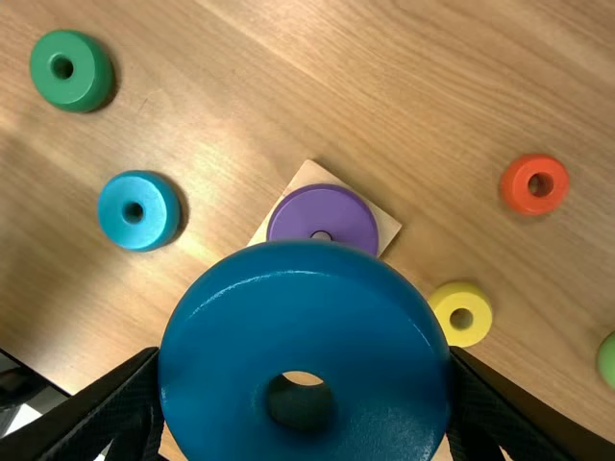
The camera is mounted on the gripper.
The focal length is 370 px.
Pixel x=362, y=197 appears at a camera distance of 0.269 m.
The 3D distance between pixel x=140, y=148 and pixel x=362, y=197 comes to 0.178 m.
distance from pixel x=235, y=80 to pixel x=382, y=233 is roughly 0.159 m
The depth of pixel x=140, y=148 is 0.293 m.
